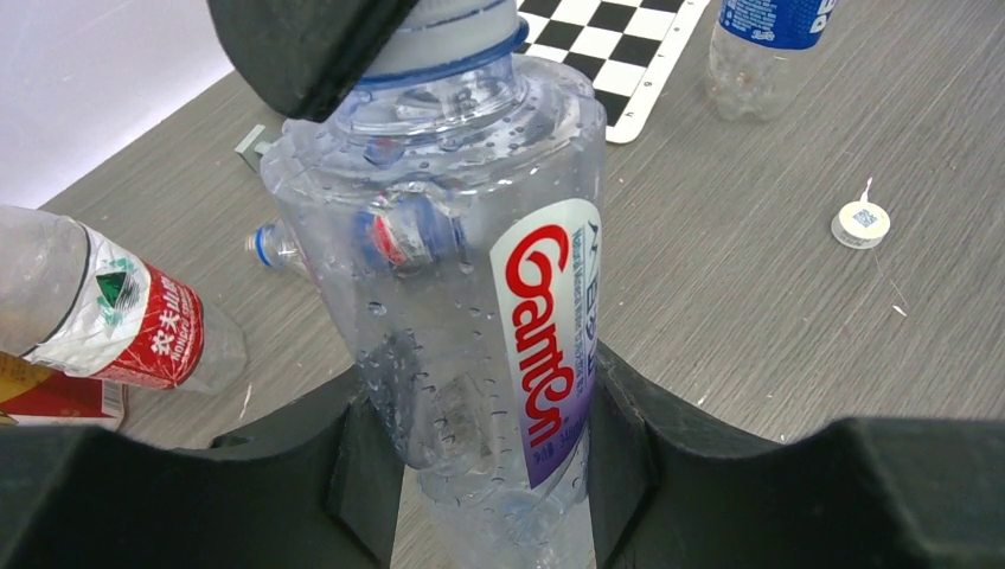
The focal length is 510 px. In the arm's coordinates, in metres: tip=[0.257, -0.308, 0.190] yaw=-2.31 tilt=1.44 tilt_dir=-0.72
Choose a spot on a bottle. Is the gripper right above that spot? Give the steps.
Bottle: at (102, 320)
Where the gripper would land: (544, 476)
Offset right in the image ≈ -0.215 m
Offset up in the image ≈ 0.060 m
Image right, in the arm's axes = (cos(yaw), sin(yaw)) = (cos(-2.31), sin(-2.31)) = (-0.674, -0.739)
Image up, in the arm's axes = (-sin(yaw), cos(yaw)) = (0.739, -0.674)
Move = offset right · image right + offset up · image up = -0.215 · (-0.674, -0.739) + 0.060 · (0.739, -0.674) = (0.189, 0.118) m
New position = tip + move = (0.257, -0.308) + (0.189, 0.118) = (0.446, -0.190) m
Distance to move = √(0.189² + 0.118²) = 0.223 m
Lined up (within 0.02 m)? 0.223 ≥ 0.02, so no
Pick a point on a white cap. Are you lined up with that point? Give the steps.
White cap: at (859, 225)
Where the gripper would land: (544, 476)
Offset right in the image ≈ 0.211 m
Offset up in the image ≈ 0.140 m
Image right, in the arm's axes = (cos(yaw), sin(yaw)) = (cos(-2.31), sin(-2.31)) = (-0.674, -0.739)
Image up, in the arm's axes = (-sin(yaw), cos(yaw)) = (0.739, -0.674)
Move = offset right · image right + offset up · image up = 0.211 · (-0.674, -0.739) + 0.140 · (0.739, -0.674) = (-0.039, -0.250) m
New position = tip + move = (0.257, -0.308) + (-0.039, -0.250) = (0.218, -0.558) m
Distance to move = √((-0.039)² + (-0.250)²) = 0.253 m
Lined up (within 0.02 m)? 0.253 ≥ 0.02, so no
